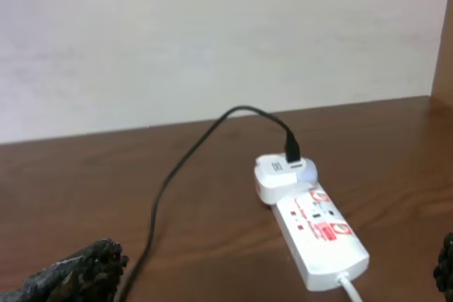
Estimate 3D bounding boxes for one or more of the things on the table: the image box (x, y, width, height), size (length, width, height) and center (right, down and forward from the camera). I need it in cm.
white power strip: [272, 185, 97, 106]; [10.6, 6.2, 2.9]; [8.8, 8.7, 31.1] cm

